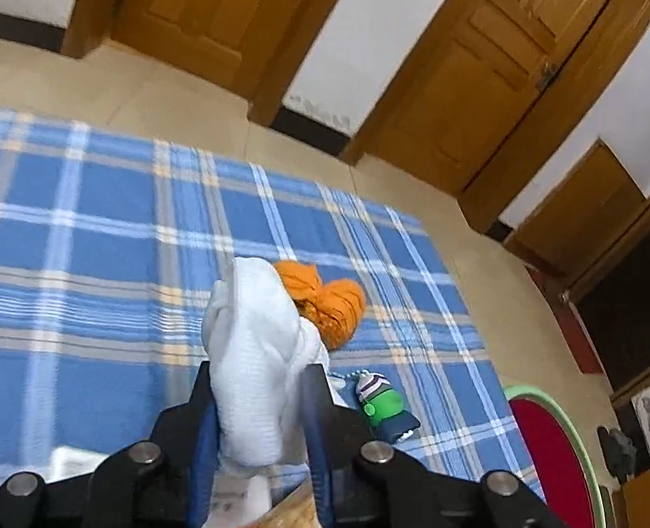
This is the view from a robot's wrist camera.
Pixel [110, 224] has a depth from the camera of 8.7 in.
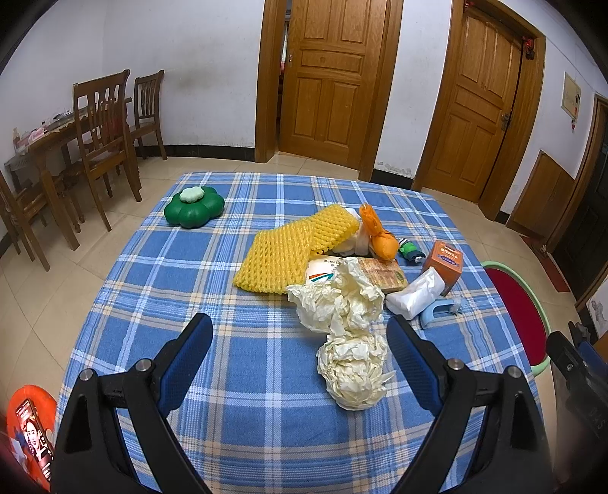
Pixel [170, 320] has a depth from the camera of 8.1 in.
